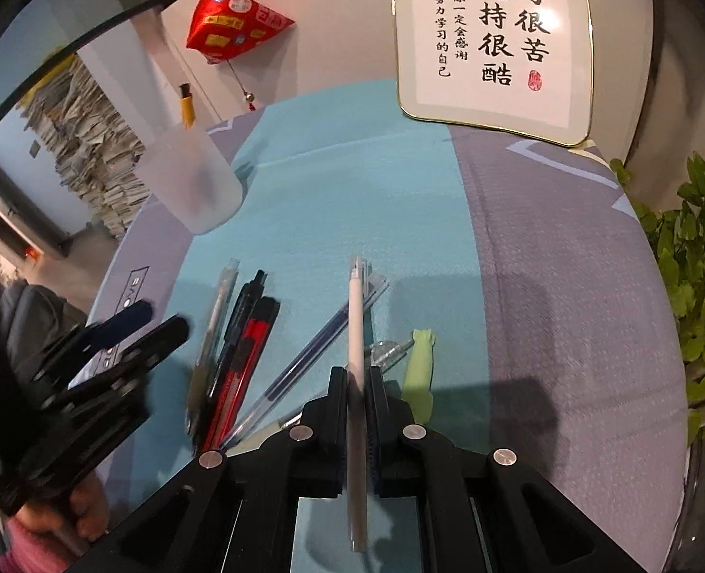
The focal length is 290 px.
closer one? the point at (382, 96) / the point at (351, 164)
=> the point at (351, 164)
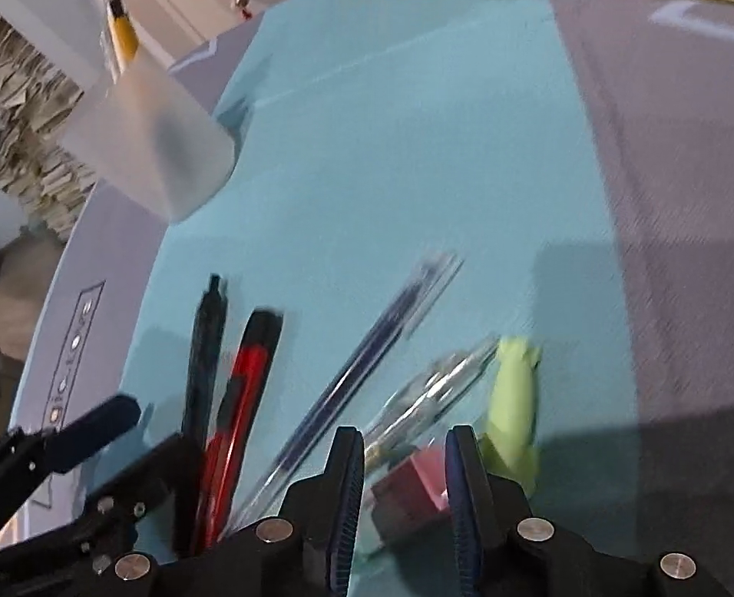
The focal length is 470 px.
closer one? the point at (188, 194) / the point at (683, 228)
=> the point at (683, 228)
